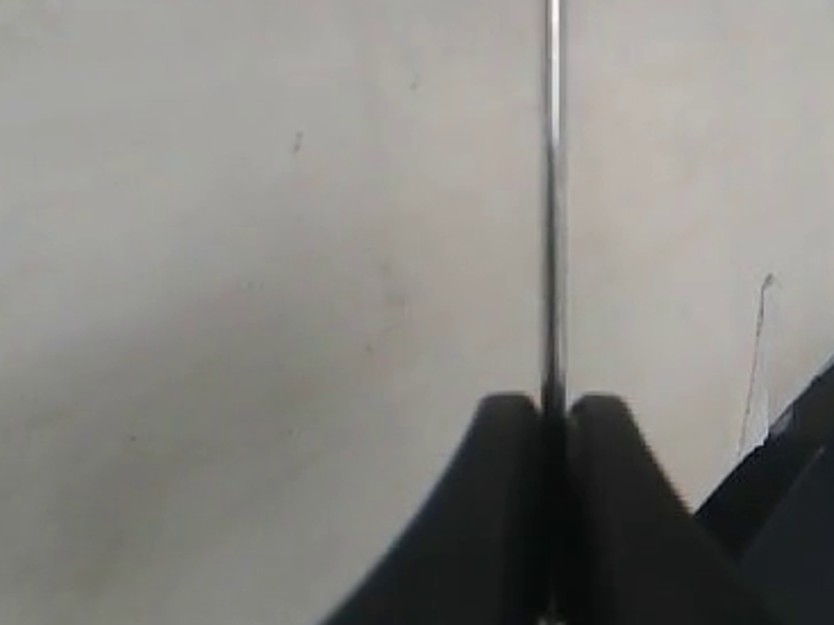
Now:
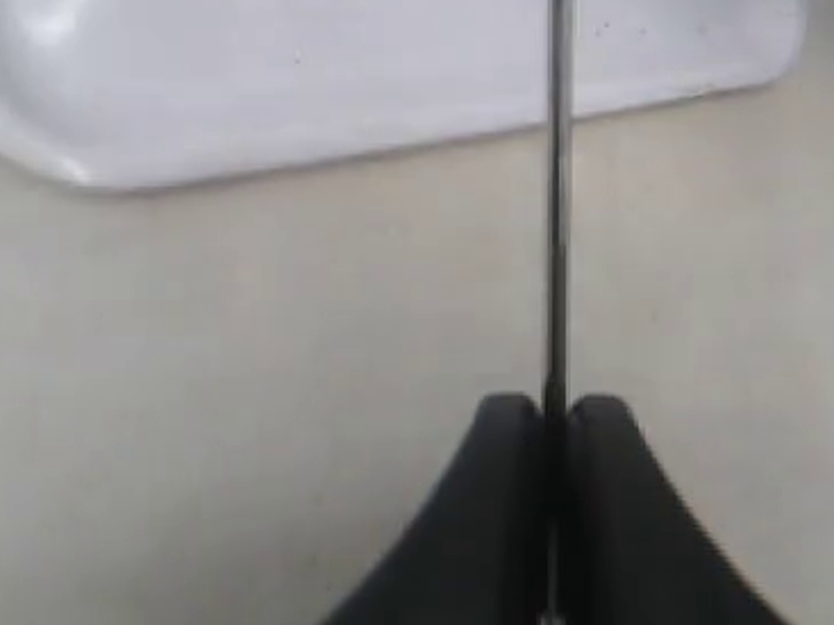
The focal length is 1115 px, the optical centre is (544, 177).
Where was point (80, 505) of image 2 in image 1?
out of view
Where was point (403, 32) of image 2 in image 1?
out of view
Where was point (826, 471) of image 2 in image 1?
[606, 230]
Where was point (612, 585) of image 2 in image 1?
on the gripper
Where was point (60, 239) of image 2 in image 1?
out of view
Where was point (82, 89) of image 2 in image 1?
out of view
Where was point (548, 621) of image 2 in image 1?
on the gripper
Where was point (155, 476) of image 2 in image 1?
out of view
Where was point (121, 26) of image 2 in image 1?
out of view
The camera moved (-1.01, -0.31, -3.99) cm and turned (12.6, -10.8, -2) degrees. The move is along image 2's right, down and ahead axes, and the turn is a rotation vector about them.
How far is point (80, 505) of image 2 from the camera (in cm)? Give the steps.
Match in image 1: out of view, so can't triangulate
Depth ≈ 18.5 cm
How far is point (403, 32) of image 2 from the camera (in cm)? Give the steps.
Match in image 1: out of view, so can't triangulate
Depth ≈ 24.5 cm
